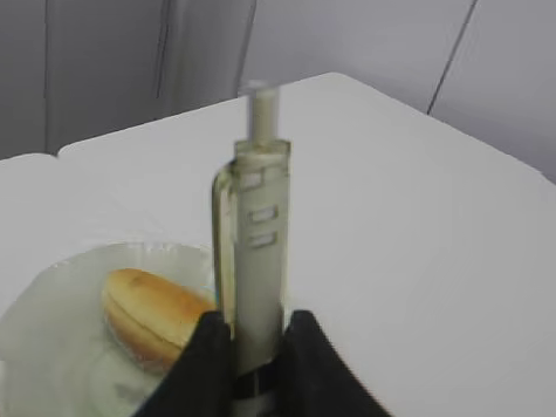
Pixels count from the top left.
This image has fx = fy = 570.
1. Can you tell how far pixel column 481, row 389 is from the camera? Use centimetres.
51.5 cm
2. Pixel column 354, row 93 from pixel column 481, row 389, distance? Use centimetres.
66.6 cm
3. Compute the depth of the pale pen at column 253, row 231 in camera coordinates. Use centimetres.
10.8 cm
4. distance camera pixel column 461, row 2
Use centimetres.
103.3 cm
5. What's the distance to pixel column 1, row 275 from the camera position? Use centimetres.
51.5 cm
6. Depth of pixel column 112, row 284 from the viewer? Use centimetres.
46.5 cm
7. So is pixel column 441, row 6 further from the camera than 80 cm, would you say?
yes
